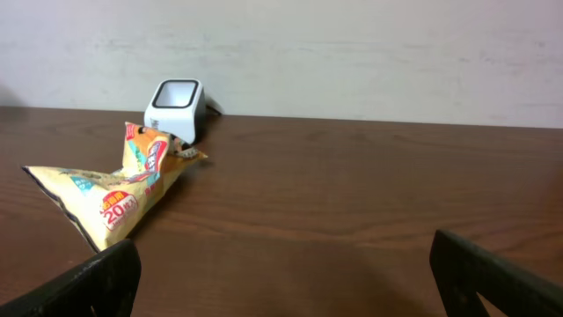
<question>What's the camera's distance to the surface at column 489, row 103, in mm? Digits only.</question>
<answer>551</answer>
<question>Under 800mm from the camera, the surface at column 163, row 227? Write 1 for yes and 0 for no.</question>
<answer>1</answer>
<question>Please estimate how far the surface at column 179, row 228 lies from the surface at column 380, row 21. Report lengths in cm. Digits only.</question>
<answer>46.8</answer>
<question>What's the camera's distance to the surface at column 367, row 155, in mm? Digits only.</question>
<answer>476</answer>
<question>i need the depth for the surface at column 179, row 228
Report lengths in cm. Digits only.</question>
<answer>33.7</answer>
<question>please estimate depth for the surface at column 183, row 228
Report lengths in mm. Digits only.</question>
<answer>337</answer>
